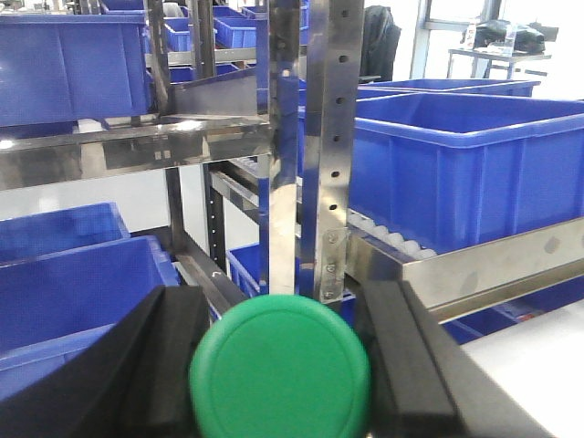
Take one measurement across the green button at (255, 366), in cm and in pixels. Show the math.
True size ≈ 3.5 cm
Endpoints: (191, 366), (368, 366)
Size in pixels = 368 - 191 = 177 px
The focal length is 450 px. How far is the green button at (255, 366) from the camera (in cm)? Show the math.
Distance = focal length * true size / size in pixels = 450 * 3.5 / 177 = 8.9 cm
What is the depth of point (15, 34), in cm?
69.8
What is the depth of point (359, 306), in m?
0.109
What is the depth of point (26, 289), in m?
0.756
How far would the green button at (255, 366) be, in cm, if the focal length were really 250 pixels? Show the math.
Distance = focal length * true size / size in pixels = 250 * 3.5 / 177 = 4.9 cm
